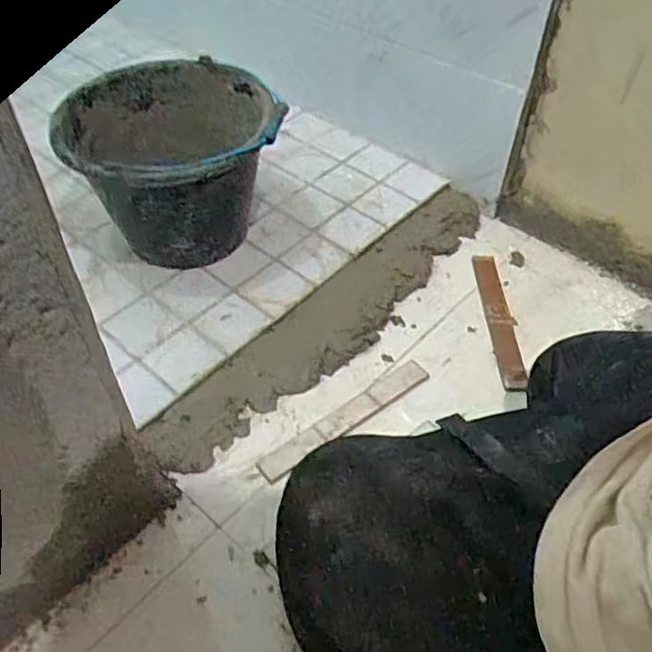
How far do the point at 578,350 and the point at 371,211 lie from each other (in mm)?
437

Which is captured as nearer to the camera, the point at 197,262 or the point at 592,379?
the point at 592,379

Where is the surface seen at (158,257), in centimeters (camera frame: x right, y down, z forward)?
(-23.1, -9.4, 84.8)

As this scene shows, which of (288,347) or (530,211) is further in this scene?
(530,211)

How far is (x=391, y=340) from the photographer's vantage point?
0.824 meters

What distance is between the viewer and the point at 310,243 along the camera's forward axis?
0.901 m

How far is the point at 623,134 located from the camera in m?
0.806

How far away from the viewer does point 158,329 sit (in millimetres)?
793

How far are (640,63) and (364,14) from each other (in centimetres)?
34.1

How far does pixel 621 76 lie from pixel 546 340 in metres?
0.345

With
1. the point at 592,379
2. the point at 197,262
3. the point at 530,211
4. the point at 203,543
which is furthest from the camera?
the point at 530,211

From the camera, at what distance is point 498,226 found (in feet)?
3.238

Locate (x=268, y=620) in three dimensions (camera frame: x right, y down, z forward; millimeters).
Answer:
(-55, 281, 586)

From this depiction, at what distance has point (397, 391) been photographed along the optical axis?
2.537ft

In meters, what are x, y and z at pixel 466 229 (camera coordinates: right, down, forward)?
(0.223, -0.153, 0.977)

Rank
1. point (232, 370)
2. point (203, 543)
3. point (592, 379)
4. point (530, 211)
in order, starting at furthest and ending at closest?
1. point (530, 211)
2. point (232, 370)
3. point (203, 543)
4. point (592, 379)

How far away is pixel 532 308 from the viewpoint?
0.888 metres

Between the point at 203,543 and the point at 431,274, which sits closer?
the point at 203,543

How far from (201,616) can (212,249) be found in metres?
0.466

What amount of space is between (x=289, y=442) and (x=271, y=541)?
11.9cm

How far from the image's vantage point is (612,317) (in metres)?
0.871

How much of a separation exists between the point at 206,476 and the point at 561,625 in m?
0.448

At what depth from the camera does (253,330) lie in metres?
0.814
